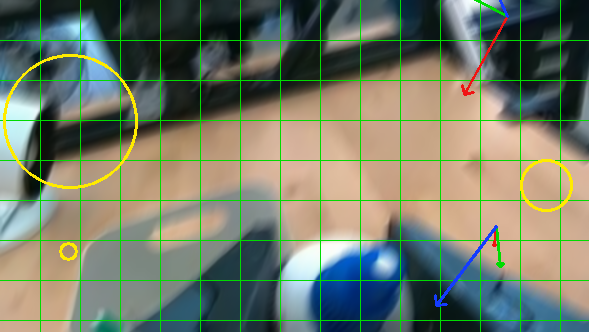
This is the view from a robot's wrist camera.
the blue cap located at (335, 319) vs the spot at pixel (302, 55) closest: blue cap located at (335, 319)
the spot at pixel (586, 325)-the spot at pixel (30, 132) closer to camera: spot at pixel (586, 325)
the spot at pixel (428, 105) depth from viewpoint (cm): 54.8
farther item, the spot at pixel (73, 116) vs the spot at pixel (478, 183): spot at pixel (73, 116)
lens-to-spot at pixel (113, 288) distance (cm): 32.9
